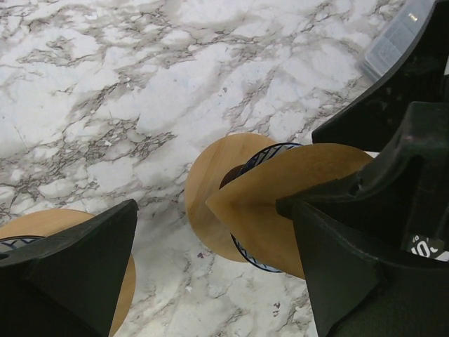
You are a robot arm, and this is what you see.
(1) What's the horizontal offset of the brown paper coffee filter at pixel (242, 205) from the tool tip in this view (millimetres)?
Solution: Right by 16 mm
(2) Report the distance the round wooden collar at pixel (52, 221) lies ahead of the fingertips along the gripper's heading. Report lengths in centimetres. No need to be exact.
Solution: 3 cm
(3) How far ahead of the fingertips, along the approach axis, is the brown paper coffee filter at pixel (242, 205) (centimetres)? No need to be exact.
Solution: 1 cm
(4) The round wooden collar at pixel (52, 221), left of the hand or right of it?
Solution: Left
